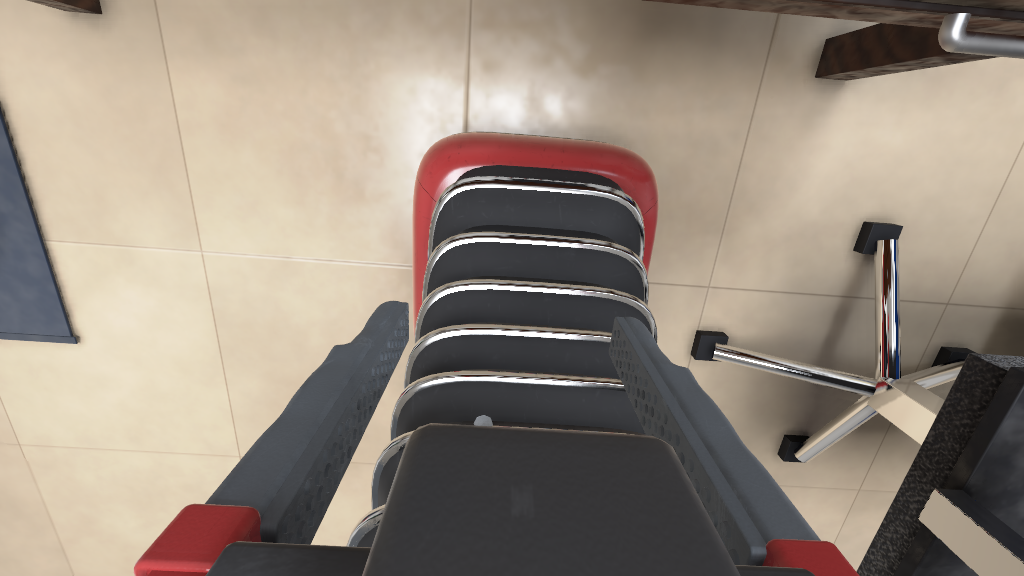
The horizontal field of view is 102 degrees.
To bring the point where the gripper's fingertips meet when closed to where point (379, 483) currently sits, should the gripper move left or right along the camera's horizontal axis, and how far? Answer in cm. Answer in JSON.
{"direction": "left", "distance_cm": 12.4}

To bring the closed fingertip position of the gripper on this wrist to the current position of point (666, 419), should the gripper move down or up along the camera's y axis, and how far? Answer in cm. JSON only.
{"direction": "down", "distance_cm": 1.9}

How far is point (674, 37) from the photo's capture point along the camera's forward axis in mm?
828

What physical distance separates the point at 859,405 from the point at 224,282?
1.504 metres

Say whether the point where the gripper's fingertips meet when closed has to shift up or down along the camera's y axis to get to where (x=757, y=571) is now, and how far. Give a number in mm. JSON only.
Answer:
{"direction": "down", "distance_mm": 23}

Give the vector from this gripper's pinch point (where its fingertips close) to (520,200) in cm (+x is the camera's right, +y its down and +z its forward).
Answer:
(1.4, -15.3, 48.6)

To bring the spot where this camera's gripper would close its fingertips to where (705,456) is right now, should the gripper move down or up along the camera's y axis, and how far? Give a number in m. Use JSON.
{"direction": "down", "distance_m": 0.022}

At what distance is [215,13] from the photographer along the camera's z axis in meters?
0.807

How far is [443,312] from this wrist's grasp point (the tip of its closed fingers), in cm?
39.8

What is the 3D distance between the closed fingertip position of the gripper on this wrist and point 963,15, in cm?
46.5

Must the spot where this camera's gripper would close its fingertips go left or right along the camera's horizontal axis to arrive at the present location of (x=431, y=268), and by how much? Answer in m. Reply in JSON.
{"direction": "left", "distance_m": 0.120}

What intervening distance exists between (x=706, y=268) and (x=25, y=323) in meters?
1.652

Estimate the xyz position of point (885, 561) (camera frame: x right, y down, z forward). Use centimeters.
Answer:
(54.4, 39.8, 60.9)

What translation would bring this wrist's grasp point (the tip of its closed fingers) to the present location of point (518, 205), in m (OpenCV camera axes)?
(0.011, -0.145, 0.484)

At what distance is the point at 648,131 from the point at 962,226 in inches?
30.64

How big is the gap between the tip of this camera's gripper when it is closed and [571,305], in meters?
0.398

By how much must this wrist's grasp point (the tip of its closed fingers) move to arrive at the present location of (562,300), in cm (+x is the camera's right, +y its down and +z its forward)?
(6.8, 0.1, 39.2)

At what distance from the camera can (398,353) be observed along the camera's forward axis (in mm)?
149

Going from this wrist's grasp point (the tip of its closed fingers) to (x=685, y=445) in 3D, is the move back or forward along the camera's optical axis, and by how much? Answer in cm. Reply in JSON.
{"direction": "back", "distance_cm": 6.8}

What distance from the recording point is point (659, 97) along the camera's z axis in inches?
34.08
